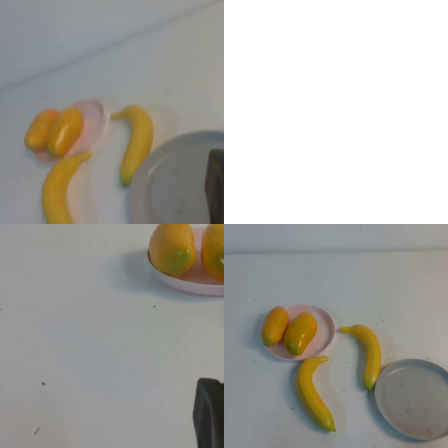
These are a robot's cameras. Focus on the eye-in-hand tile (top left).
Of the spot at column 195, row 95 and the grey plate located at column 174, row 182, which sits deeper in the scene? spot at column 195, row 95
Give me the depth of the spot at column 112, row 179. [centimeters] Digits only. 43.1
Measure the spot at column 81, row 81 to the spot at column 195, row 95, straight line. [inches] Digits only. 13.0
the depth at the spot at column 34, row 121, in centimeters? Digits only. 58.3
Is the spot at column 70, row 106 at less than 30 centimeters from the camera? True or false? False.
